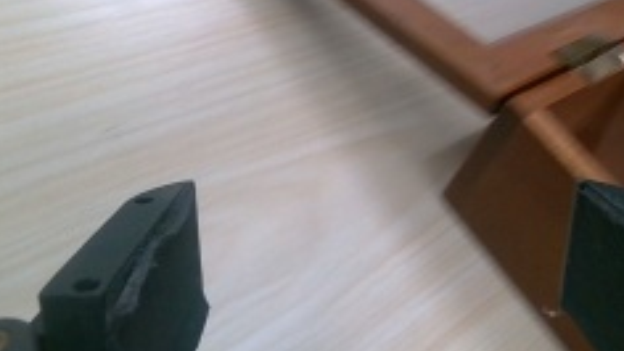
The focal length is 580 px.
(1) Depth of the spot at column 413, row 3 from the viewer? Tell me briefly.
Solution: Approximately 19 centimetres.
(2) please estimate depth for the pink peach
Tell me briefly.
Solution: I can't see the pink peach here.
